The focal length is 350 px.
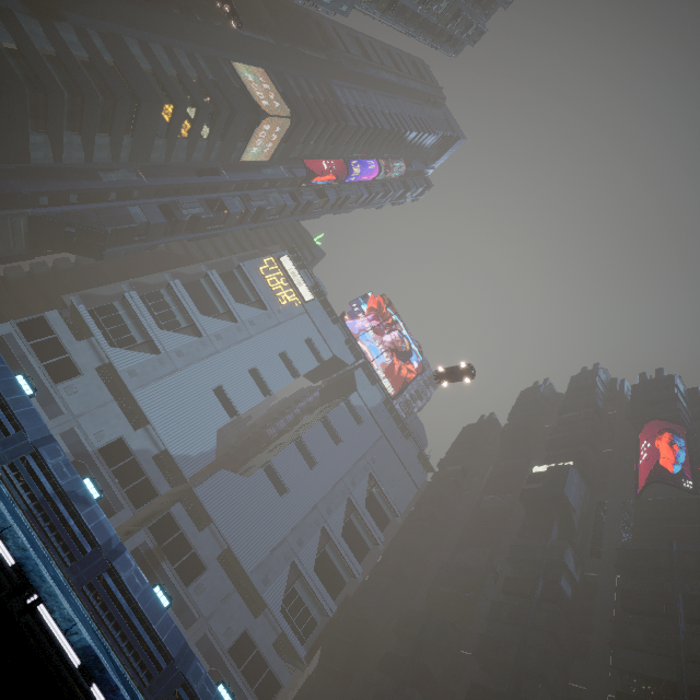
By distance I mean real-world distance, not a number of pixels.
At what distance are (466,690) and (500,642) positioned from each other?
6989 millimetres

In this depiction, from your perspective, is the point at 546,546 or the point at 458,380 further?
the point at 546,546

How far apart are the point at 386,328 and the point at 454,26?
4951 centimetres

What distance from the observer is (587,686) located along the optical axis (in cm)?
3105

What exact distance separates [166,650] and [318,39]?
3144 inches

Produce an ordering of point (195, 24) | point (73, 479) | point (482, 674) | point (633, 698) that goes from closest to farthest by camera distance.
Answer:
point (73, 479) < point (633, 698) < point (482, 674) < point (195, 24)

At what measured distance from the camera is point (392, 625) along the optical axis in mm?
49438

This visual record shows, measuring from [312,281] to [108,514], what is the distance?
4583cm

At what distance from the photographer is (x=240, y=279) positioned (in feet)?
186

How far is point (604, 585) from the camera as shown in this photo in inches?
1496

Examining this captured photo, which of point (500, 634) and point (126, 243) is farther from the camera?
point (126, 243)

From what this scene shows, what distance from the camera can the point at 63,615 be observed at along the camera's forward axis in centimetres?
370

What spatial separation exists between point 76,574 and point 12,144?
39.5 meters

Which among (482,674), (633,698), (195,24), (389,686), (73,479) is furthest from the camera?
(195,24)

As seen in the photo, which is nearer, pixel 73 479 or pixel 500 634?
pixel 73 479

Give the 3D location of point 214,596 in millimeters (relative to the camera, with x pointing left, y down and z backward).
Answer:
(14943, 27285, -38719)

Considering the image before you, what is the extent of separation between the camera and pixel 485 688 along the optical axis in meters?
32.3

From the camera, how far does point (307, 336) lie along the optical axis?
60.4m

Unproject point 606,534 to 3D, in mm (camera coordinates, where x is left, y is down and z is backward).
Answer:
(-31854, 22889, -43469)

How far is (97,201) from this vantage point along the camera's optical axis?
4131 centimetres

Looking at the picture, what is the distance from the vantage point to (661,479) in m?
45.7

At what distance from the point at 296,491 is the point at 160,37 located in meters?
58.3

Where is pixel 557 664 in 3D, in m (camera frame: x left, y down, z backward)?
(-19.36, 29.37, -32.69)
